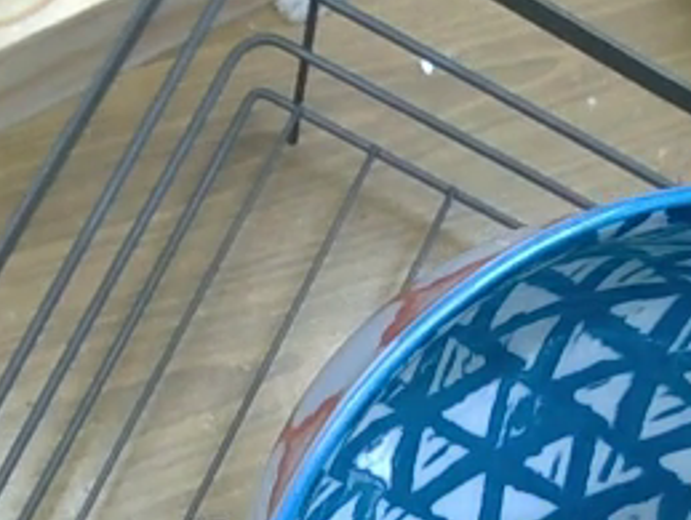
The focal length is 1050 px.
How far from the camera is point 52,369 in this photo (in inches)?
14.00

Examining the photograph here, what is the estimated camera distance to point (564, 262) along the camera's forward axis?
0.152m

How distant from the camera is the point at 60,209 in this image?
1.214 ft

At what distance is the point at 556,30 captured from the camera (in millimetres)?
292

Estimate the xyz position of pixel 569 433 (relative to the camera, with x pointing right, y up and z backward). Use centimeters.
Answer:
(3.8, -3.0, -17.9)

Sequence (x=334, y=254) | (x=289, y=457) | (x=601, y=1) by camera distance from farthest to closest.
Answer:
(x=601, y=1) > (x=334, y=254) > (x=289, y=457)

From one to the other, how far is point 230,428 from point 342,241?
3.12 inches

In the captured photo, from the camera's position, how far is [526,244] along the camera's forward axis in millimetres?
123

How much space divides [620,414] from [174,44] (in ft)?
0.845

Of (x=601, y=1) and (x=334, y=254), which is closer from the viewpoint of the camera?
(x=334, y=254)

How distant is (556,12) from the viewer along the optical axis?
11.32 inches

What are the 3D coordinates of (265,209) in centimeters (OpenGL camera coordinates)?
(-2.9, 1.7, -38.2)

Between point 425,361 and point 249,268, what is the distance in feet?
0.717

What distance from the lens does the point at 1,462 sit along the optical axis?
34.4cm

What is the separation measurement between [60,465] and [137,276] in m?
0.071

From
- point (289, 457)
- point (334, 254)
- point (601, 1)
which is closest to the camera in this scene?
point (289, 457)

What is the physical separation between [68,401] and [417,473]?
0.212 m

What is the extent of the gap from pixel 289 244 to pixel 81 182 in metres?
0.076

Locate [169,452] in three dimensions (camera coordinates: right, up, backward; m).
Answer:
(-0.061, -0.066, -0.353)

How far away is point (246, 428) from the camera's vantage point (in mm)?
359

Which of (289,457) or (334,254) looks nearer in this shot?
(289,457)

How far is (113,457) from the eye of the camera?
1.141ft
